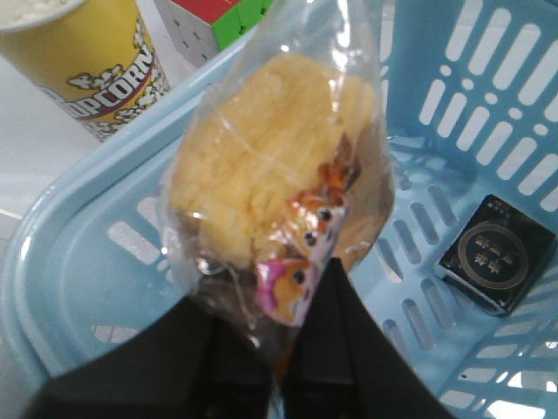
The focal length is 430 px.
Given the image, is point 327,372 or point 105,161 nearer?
point 327,372

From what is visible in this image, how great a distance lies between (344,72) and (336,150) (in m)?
0.035

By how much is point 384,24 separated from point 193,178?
23.5 cm

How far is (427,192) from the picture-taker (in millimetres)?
364

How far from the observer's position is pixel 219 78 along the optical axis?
8.52 inches

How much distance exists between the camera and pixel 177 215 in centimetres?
9.3

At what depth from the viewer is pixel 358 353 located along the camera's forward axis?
77 millimetres

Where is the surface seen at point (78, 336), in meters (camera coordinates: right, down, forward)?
(-0.085, 0.062, 0.183)

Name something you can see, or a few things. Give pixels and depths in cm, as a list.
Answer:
- basket [52,263]: 19.0 cm
- bread [271,183]: 9.2 cm
- tissue [496,253]: 30.9 cm

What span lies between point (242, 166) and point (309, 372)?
0.046m

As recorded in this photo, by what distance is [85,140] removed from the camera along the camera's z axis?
0.443 meters

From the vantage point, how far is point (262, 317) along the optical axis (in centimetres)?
8.0

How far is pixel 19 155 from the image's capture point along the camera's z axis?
444 mm

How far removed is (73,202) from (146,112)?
0.054m

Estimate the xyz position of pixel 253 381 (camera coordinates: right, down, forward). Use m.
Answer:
(-0.005, 0.032, 0.073)

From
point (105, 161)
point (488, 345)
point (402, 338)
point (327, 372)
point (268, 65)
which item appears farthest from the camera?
point (402, 338)

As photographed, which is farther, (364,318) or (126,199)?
(126,199)

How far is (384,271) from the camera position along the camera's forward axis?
1.114ft
